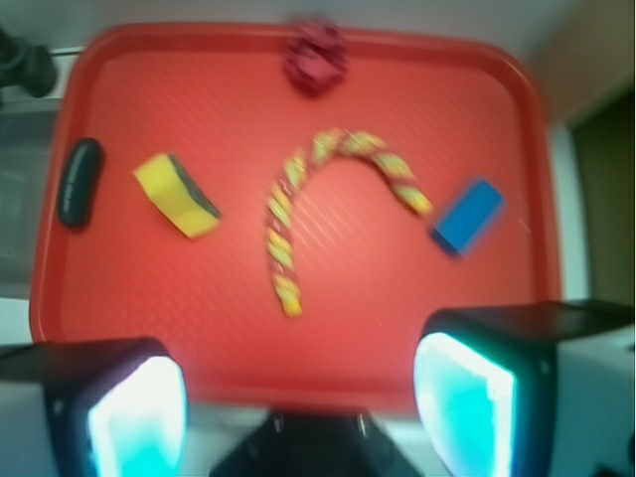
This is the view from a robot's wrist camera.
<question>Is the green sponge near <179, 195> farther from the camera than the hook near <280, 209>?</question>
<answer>no</answer>
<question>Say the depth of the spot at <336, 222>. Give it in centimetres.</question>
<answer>25.7 centimetres</answer>
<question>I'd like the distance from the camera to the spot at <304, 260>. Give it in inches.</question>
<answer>9.9 inches</answer>
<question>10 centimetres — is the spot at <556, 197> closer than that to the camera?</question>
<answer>no</answer>
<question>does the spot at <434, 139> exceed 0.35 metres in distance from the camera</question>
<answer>no</answer>
